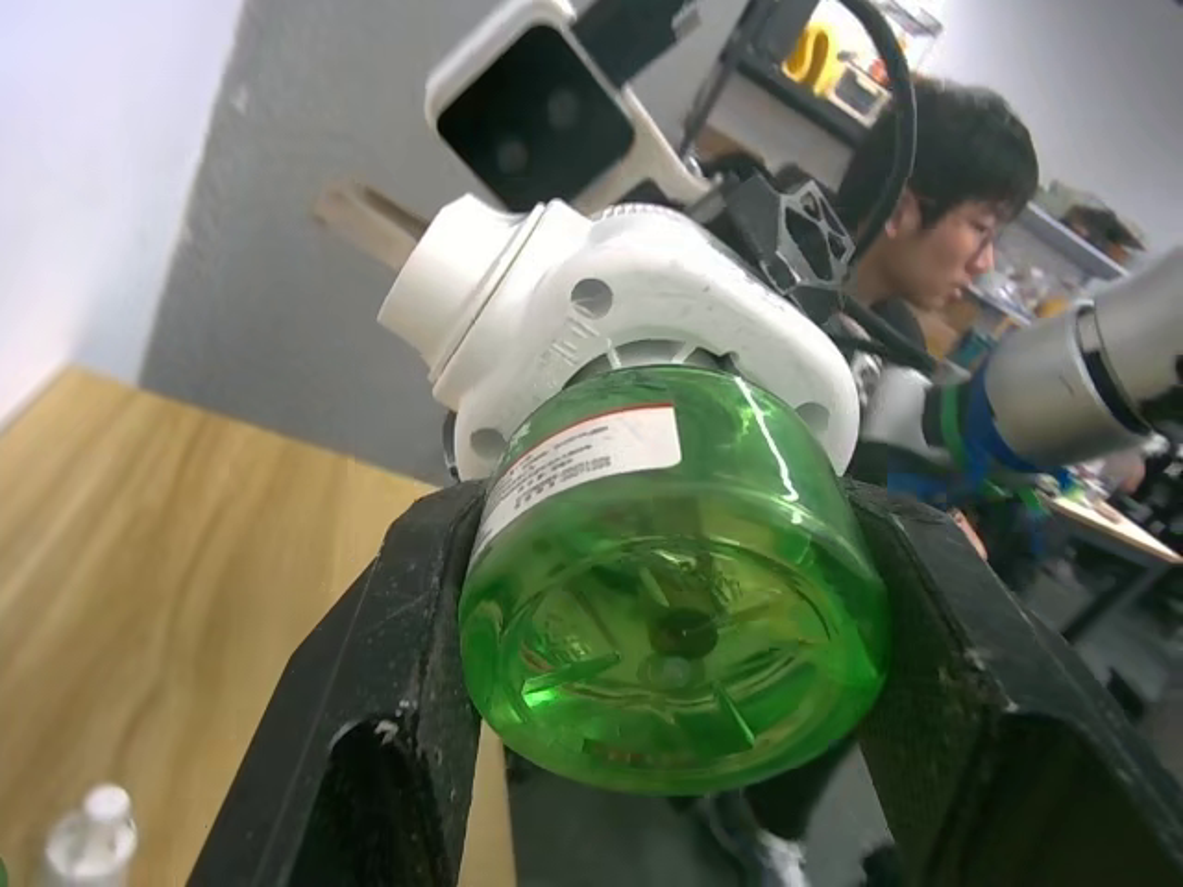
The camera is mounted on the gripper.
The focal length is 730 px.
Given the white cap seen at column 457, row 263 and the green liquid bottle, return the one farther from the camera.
The white cap
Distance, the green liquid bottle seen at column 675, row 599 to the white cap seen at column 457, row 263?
Around 3.3 inches
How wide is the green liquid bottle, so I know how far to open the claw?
Around 1.6 inches
